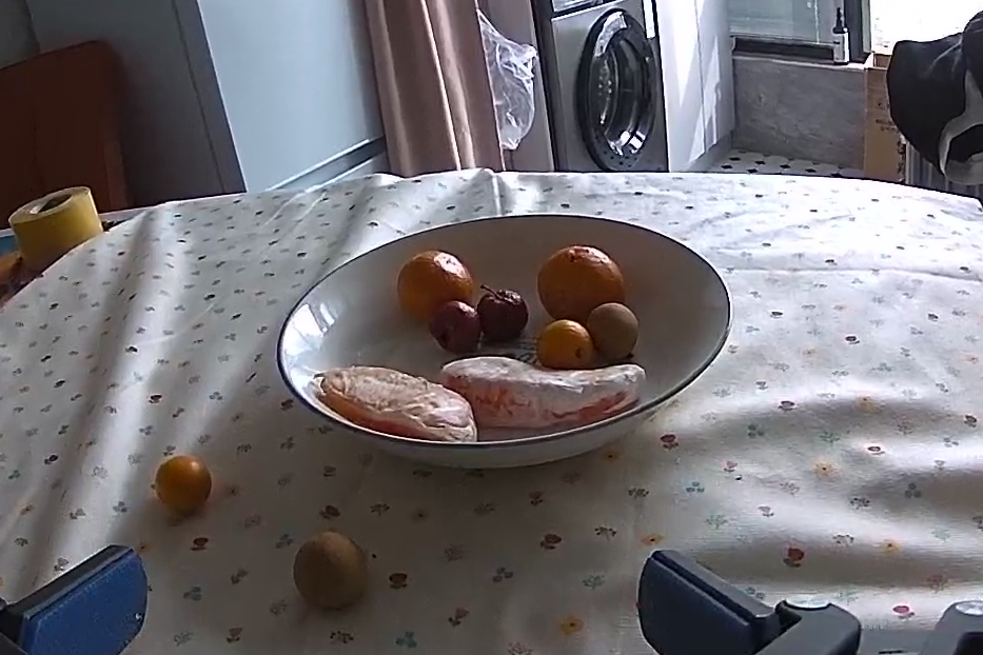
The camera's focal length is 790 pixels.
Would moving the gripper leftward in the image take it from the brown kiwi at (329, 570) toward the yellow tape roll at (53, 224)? yes
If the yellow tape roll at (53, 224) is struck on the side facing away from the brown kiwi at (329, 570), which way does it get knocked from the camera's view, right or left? right
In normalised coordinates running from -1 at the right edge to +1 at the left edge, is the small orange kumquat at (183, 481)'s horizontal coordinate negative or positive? positive
